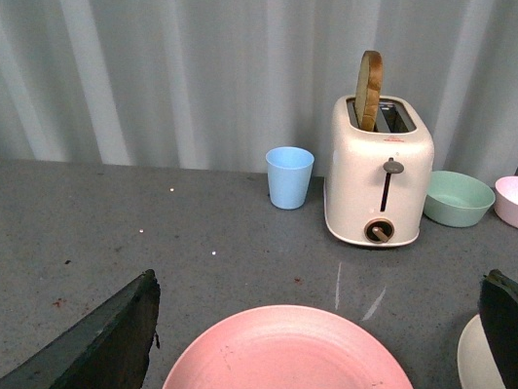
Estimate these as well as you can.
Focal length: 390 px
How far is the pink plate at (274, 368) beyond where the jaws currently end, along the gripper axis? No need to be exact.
179 millimeters
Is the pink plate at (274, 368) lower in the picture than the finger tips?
Yes
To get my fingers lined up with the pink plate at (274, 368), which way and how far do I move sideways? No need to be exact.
Left: 18 millimeters
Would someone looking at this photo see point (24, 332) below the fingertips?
Yes
